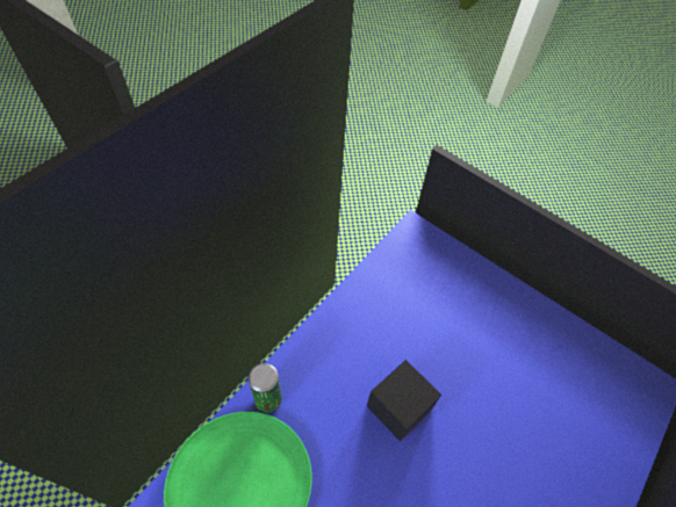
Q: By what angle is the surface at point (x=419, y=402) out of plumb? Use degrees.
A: 90
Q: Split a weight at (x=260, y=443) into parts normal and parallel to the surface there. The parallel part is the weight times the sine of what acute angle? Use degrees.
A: 0
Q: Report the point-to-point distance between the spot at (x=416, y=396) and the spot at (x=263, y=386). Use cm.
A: 28.5
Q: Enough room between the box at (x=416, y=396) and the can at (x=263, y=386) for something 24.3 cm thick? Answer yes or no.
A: no
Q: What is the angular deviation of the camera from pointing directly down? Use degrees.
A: 34
